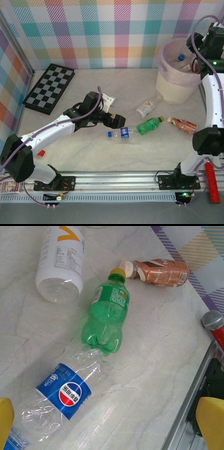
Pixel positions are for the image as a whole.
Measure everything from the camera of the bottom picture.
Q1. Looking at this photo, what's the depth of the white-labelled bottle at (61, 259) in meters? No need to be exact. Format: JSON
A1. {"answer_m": 0.24}

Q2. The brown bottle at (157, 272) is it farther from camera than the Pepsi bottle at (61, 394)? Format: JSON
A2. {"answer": true}

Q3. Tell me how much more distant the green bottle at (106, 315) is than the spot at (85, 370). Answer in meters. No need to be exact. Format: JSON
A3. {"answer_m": 0.05}

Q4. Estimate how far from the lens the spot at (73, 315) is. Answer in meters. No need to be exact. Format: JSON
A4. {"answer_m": 0.30}

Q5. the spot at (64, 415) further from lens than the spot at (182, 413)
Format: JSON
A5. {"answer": false}

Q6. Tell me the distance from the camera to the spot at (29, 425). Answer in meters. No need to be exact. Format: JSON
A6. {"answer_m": 0.19}

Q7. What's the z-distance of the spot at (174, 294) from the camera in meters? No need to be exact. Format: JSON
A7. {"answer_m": 0.49}

